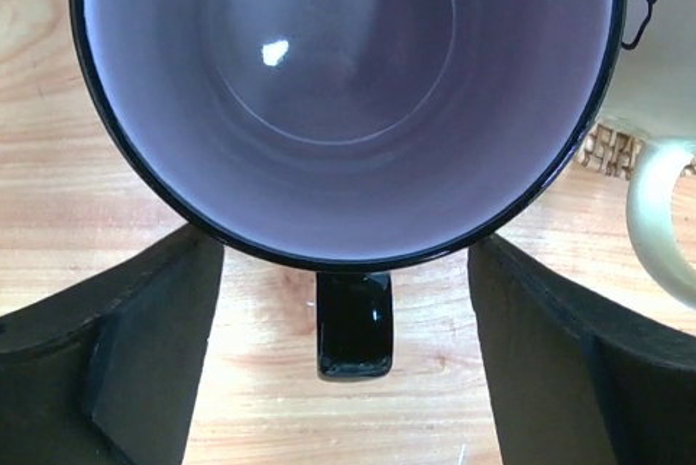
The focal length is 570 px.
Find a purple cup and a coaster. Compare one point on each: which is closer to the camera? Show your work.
Purple cup: pixel (348, 16), depth ≈ 16.1 cm
Coaster: pixel (608, 151), depth ≈ 19.2 cm
Comparison: 16.1 < 19.2
Closer to the camera: purple cup
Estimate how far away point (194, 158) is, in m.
0.107
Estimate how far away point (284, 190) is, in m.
0.121
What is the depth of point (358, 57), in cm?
16.2
